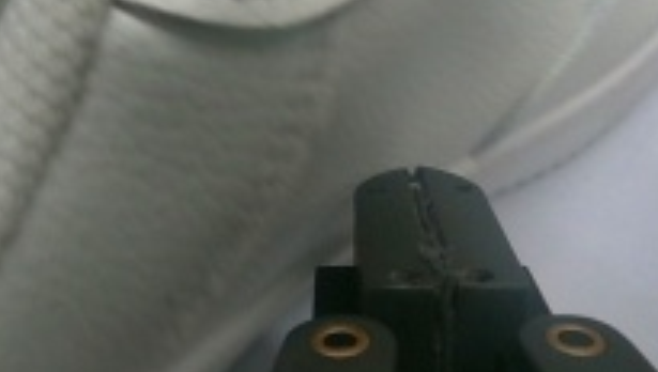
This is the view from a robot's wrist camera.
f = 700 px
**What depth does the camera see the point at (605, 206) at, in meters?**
0.158 meters, roughly.

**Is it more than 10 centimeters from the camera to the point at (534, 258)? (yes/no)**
Yes.

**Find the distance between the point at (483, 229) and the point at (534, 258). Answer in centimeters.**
About 6.6 centimeters apart.

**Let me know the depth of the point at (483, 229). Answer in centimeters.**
Close to 9.0 centimeters.

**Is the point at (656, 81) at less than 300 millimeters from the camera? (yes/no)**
Yes.

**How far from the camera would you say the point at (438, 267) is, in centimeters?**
Approximately 8.2 centimeters.

